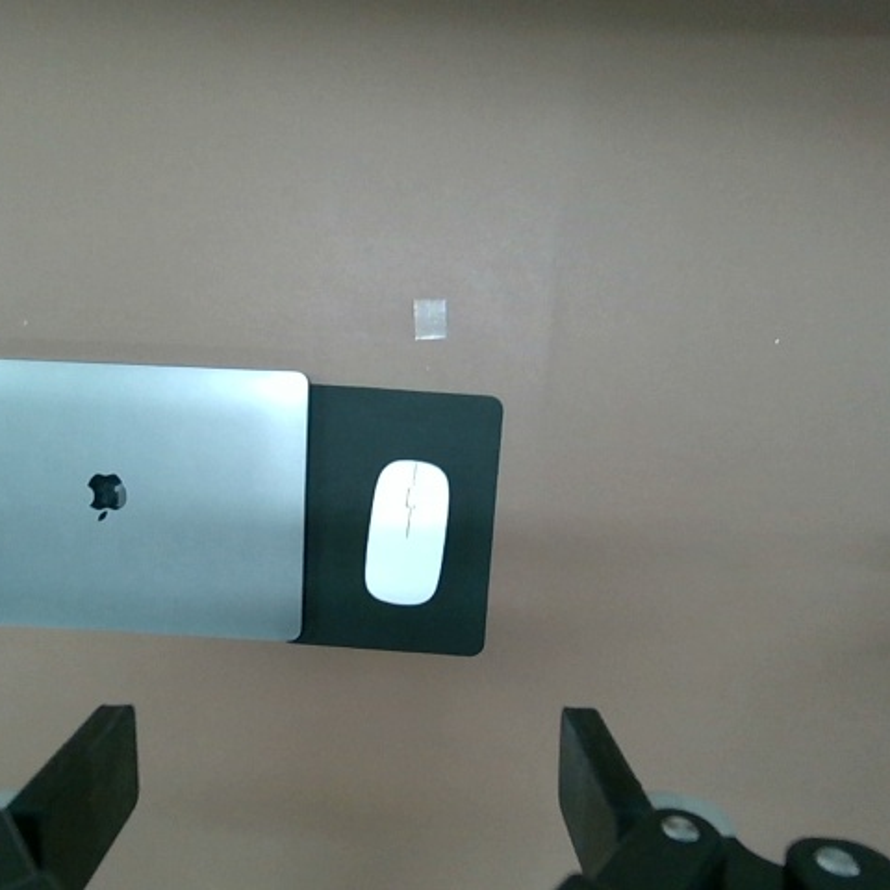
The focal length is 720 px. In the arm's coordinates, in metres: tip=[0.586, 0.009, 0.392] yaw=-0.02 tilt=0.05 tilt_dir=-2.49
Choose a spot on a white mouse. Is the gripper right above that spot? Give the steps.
White mouse: pixel (408, 533)
Spot straight below the gripper: (401, 474)
Error right in the image ≈ 0.005 m
Error up in the image ≈ -0.046 m
Image right, in the arm's axes = (cos(yaw), sin(yaw)) = (cos(-0.02), sin(-0.02)) = (1.000, -0.020)
Image up, in the arm's axes = (-sin(yaw), cos(yaw)) = (0.020, 1.000)
Move = error right · image right + error up · image up = 0.005 · (1.000, -0.020) + (-0.046) · (0.020, 1.000) = (0.004, -0.046) m
Goal = tip + move = (0.586, 0.009) + (0.004, -0.046) = (0.590, -0.037) m
Distance to move = √(0.004² + (-0.046)²) = 0.046 m
Lined up (within 0.02 m)? 0.046 ≥ 0.02, so no
